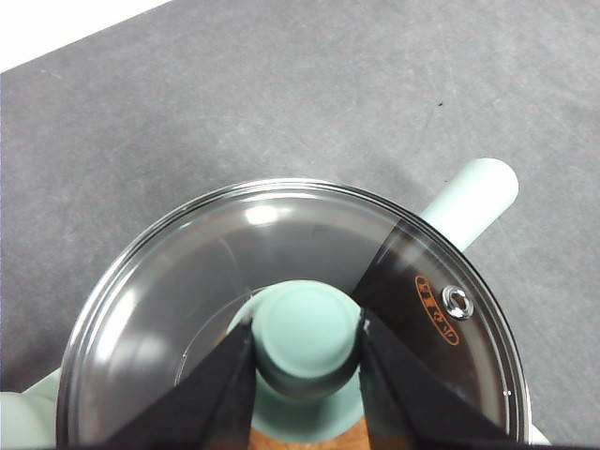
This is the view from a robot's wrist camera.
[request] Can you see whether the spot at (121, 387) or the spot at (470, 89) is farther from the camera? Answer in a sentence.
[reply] The spot at (470, 89) is further away.
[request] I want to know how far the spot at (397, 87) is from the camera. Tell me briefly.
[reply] 42.0 cm from the camera.
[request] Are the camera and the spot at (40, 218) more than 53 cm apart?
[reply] no
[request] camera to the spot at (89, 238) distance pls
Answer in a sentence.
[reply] It's about 32.6 cm away.
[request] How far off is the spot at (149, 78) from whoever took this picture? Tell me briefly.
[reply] Roughly 40.8 cm from the viewpoint.
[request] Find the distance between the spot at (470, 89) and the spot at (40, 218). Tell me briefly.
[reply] Just about 40.0 cm.
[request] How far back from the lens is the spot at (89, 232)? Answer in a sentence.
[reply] It's 32.8 cm away.
